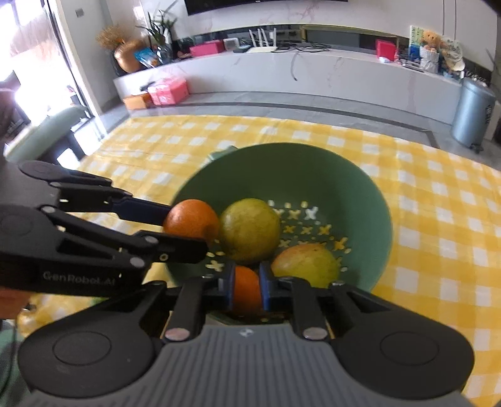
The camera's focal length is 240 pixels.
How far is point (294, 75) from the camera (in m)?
1.368
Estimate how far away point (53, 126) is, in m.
0.588
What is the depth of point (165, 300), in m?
0.085
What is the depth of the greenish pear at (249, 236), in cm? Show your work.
Physical span ≈ 6.3 cm
Endpoints: (248, 198), (251, 263)
Span in the image = √((251 − 248)² + (263 − 198)²) = 65 px
Depth = focal length × physical span / span in the image = 240 × 6.3 / 65 = 23.3 cm
